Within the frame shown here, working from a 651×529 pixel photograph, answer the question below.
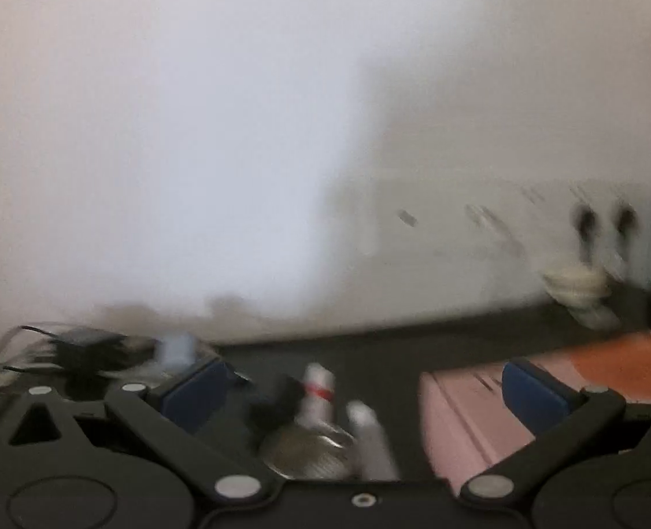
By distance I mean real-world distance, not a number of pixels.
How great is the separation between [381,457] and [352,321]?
0.25m

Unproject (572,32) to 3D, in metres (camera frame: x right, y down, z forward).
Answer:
(0.328, -0.317, 0.454)

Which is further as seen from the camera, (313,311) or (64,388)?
(313,311)

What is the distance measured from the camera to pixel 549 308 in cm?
46.2

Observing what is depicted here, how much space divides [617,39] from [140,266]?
2.314 feet

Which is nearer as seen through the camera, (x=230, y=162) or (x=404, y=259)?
(x=230, y=162)

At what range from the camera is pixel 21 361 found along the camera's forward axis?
370 mm

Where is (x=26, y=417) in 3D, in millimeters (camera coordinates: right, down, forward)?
(-66, 33, 74)

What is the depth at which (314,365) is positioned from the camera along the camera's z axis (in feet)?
1.23

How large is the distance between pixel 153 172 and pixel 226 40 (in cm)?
15.5

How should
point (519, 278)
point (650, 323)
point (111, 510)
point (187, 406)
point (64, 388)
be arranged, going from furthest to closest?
point (519, 278) > point (650, 323) > point (64, 388) > point (187, 406) > point (111, 510)

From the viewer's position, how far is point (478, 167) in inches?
18.48

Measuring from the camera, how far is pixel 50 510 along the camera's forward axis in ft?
0.15

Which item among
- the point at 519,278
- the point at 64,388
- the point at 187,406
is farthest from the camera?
the point at 519,278

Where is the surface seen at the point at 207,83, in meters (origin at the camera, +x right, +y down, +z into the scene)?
(-0.124, -0.183, 0.404)

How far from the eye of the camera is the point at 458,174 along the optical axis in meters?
0.47

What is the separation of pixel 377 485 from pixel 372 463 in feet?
0.58

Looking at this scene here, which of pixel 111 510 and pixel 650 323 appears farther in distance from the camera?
pixel 650 323

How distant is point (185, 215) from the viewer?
1.404 ft

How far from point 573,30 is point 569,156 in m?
0.18

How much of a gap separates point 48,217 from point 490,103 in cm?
51.7

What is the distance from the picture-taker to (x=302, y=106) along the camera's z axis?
16.76 inches

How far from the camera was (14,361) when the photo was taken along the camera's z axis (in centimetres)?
37.0
